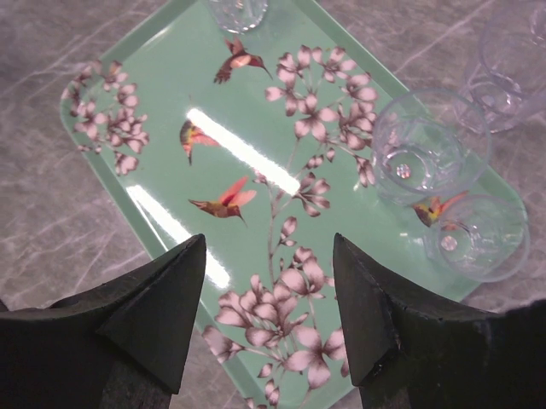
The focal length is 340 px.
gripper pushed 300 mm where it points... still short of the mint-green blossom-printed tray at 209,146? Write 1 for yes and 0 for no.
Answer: 0
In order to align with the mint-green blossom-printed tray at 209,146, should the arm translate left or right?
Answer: Hmm, left.
